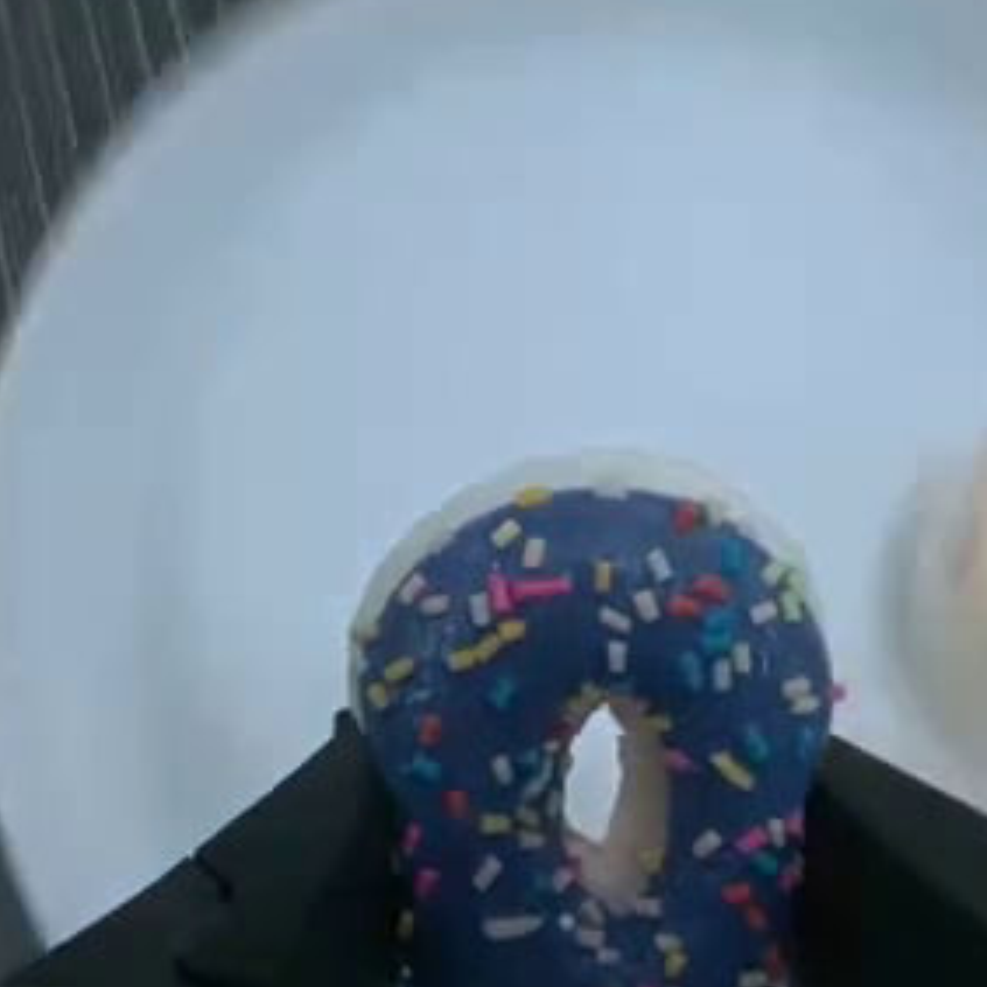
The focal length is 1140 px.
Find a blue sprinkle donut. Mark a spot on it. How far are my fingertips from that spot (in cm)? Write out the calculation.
Where the fingertips would meet: at (590, 755), depth ≈ 10.9 cm
Blue sprinkle donut: at (596, 589), depth ≈ 8.5 cm
Forward = object depth - fingertip depth = 8.5 - 10.9 = -2.4 cm
Right of the fingertips ≈ -0.2 cm
Down from the fingertips ≈ -1.6 cm
Total distance = √(forward² + right² + down²) = √((-2.4)² + (-0.2)² + (-1.6)²) = 2.9 cm
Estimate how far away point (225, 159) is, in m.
0.169
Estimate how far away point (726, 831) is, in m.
0.087
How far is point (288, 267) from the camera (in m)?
0.175
